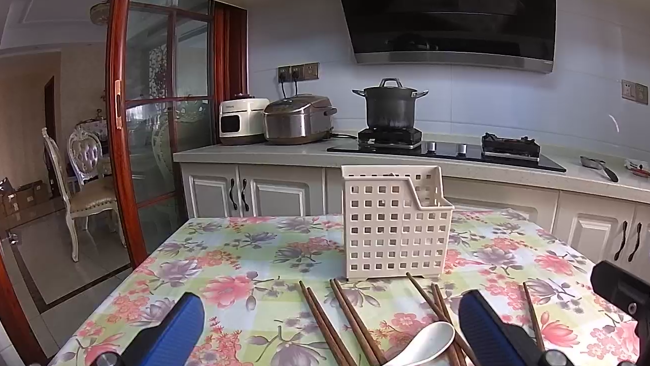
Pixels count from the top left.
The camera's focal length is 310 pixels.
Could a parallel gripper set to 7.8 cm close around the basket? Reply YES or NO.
NO.
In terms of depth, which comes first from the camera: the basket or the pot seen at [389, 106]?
The basket is closest.
